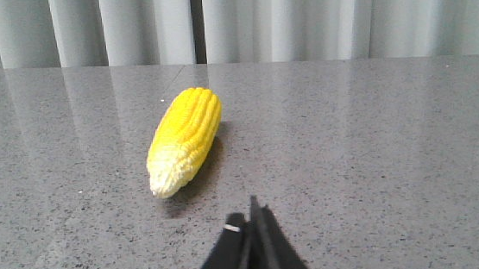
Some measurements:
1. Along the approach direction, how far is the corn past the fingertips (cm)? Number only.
22.0
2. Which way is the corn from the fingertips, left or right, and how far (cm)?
5.1 left
